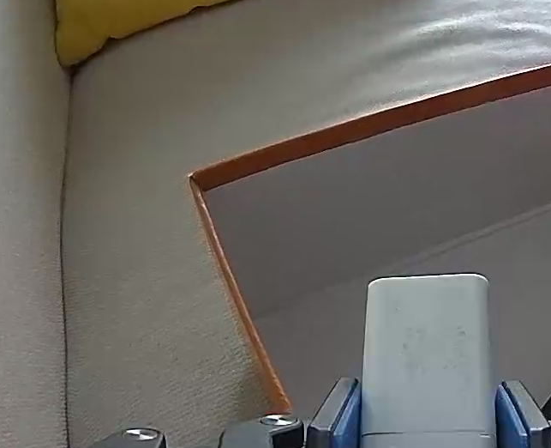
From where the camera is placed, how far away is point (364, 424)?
13.0 cm

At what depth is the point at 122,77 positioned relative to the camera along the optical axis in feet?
2.05

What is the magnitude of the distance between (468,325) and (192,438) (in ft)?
0.81

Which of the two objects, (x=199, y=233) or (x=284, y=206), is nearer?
(x=284, y=206)

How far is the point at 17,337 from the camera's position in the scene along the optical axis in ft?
1.26

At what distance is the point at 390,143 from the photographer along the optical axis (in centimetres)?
30.1

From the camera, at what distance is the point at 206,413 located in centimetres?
35.1

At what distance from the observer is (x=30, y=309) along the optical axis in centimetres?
41.3

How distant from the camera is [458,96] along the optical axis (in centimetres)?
29.5

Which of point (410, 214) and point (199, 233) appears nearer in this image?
point (410, 214)

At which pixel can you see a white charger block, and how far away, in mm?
[428,369], 133 mm

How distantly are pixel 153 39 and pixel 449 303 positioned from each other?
22.86 inches

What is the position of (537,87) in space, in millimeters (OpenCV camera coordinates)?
(133, -73, 306)

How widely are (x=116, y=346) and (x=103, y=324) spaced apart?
2.4cm

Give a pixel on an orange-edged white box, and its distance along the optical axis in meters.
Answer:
(380, 124), 0.291 meters

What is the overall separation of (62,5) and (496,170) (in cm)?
54.5

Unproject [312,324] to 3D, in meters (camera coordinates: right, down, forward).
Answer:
(0.020, 0.055, 0.347)

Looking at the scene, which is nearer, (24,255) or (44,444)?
(44,444)

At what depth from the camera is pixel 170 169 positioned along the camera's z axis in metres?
0.51
